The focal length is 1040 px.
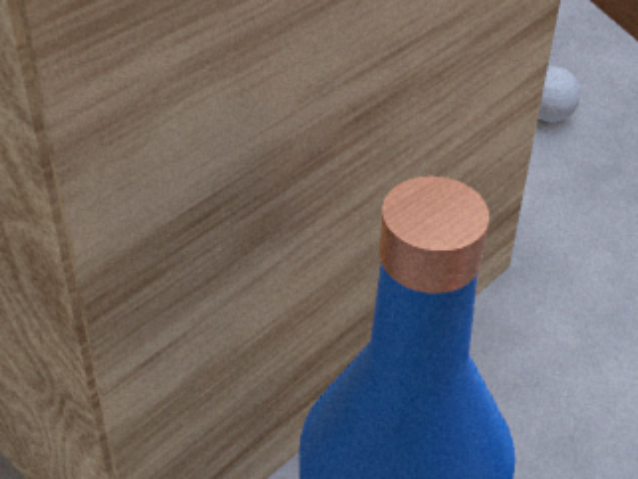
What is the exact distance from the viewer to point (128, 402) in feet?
1.444

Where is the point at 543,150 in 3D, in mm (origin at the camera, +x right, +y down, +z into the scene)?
(169, -67, 774)

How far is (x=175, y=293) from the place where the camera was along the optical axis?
0.424 m

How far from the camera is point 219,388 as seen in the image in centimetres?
48.9

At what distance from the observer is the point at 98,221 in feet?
1.204

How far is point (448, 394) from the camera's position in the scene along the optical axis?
0.327 metres

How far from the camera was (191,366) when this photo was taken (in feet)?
1.515

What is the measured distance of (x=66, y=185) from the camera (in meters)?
0.346

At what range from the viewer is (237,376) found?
0.496 metres

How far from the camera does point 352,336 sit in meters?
0.566
